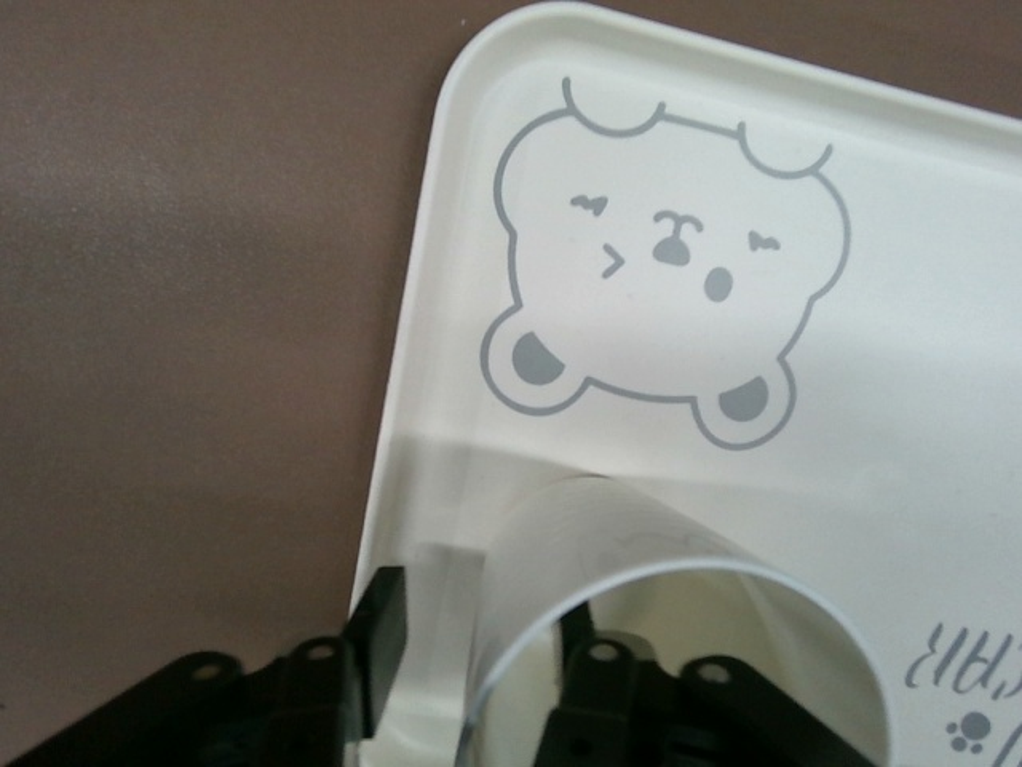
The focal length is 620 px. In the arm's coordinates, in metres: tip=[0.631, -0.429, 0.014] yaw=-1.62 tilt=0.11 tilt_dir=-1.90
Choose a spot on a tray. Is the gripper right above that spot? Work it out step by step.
Tray: pixel (896, 320)
Going straight down, the gripper lands at: (477, 624)
Gap right in the image ≈ 0.127 m
Gap up in the image ≈ 0.077 m
Image right, in the arm's axes = (cos(yaw), sin(yaw)) = (cos(-1.62), sin(-1.62)) = (-0.049, -0.999)
Image up, in the arm's axes = (-sin(yaw), cos(yaw)) = (0.999, -0.049)
Move = gap right × image right + gap up × image up = 0.127 × (-0.049, -0.999) + 0.077 × (0.999, -0.049) = (0.071, -0.131) m
New position = tip + move = (0.631, -0.429) + (0.071, -0.131) = (0.702, -0.560) m
Length of the move = √(0.071² + (-0.131)²) = 0.149 m
Lined up (within 0.02 m)? 0.149 ≥ 0.02, so no
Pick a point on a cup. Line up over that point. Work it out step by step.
Cup: pixel (671, 544)
Going straight down, the gripper lands at: (477, 624)
Gap right in the image ≈ 0.038 m
Gap up in the image ≈ 0.035 m
Image right, in the arm's axes = (cos(yaw), sin(yaw)) = (cos(-1.62), sin(-1.62)) = (-0.049, -0.999)
Image up, in the arm's axes = (-sin(yaw), cos(yaw)) = (0.999, -0.049)
Move = gap right × image right + gap up × image up = 0.038 × (-0.049, -0.999) + 0.035 × (0.999, -0.049) = (0.033, -0.040) m
New position = tip + move = (0.631, -0.429) + (0.033, -0.040) = (0.664, -0.469) m
Length of the move = √(0.033² + (-0.040)²) = 0.052 m
Lined up before moving (within 0.02 m)? 0.052 ≥ 0.02, so no
